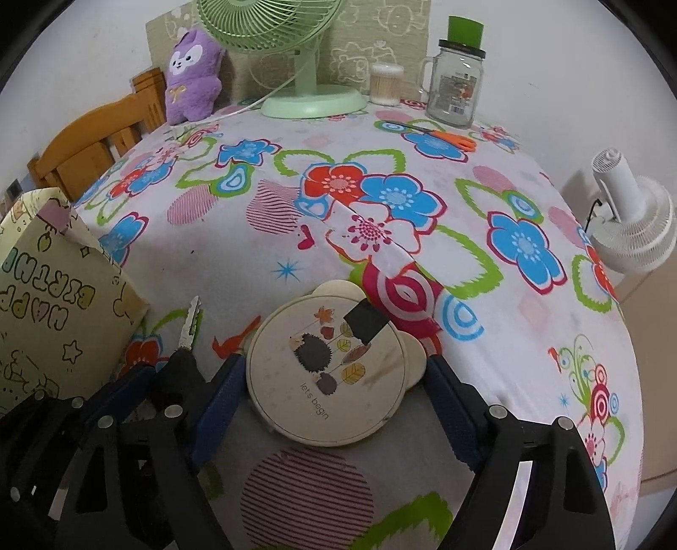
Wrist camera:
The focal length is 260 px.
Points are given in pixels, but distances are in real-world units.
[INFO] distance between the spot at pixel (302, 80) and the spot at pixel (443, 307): 0.39 metres.
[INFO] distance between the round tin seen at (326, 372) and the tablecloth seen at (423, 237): 0.11 metres.
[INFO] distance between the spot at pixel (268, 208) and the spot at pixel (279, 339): 0.11 metres.
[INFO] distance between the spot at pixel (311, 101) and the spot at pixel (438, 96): 0.19 metres.
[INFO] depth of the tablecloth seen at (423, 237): 0.17 metres.
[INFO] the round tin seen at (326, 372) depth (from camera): 0.11 metres.
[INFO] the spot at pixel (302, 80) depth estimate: 0.30 metres.
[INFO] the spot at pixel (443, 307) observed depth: 0.13 metres.
